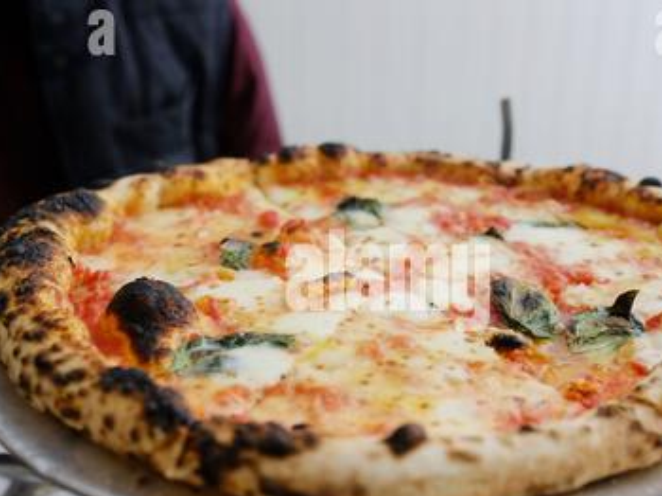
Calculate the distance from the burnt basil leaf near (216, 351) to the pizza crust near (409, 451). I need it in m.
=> 0.106 m
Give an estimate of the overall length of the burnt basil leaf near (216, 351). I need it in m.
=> 0.046 m
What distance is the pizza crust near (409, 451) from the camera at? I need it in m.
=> 0.498 m
